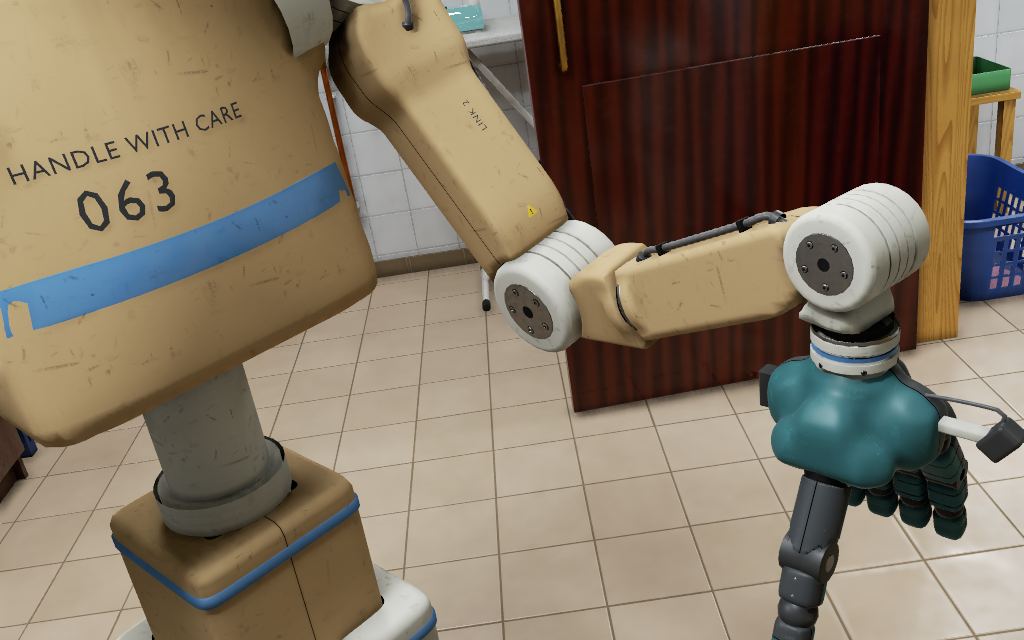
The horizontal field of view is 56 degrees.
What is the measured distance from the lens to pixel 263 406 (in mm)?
2835

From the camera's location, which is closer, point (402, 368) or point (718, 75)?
point (718, 75)

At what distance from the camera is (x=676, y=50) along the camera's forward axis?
2.178m

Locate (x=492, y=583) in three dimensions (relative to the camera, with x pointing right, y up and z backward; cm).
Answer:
(-4.0, -54.2, -198.6)

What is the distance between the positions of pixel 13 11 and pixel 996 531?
1.911m

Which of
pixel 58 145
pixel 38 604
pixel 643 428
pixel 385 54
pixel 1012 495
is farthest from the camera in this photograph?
pixel 643 428

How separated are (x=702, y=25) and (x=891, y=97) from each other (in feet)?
1.653

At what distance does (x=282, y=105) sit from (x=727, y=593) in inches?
55.39

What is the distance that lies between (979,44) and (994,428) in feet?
10.582

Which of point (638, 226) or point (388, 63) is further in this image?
point (638, 226)

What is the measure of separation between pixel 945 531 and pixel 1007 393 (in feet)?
5.781

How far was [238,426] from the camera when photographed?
0.885 m

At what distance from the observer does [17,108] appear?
66.0 centimetres

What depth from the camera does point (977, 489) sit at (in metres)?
2.033

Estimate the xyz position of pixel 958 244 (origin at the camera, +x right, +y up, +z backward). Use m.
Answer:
(1.157, 0.196, -2.502)

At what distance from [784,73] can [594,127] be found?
45.5 cm

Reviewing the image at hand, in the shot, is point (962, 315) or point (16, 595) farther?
point (962, 315)

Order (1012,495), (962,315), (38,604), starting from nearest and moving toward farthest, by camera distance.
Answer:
(1012,495) → (38,604) → (962,315)

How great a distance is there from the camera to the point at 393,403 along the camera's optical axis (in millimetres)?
2738

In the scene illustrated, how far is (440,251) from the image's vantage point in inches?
142.20

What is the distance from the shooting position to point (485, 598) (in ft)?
6.391

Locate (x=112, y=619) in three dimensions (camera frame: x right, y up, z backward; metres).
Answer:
(-0.851, -0.638, -2.057)

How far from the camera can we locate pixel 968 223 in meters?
2.630
